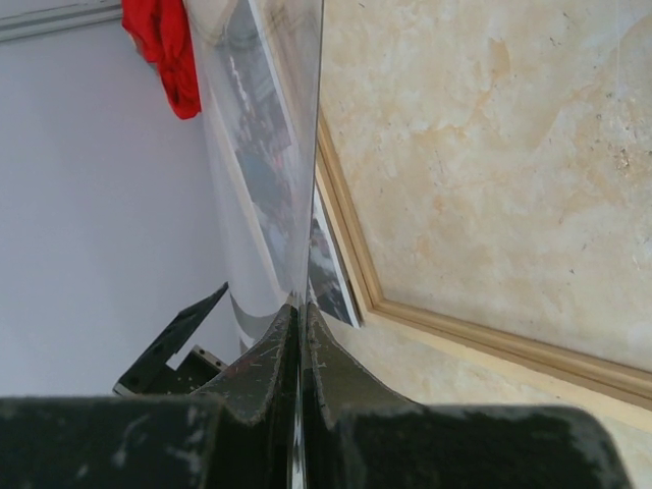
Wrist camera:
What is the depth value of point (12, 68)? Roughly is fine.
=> 30 in
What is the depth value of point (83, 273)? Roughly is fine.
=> 31 in
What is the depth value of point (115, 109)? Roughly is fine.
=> 33 in
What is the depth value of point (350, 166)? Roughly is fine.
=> 16 in
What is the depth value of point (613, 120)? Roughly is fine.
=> 8 in
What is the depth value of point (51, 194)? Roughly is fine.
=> 31 in
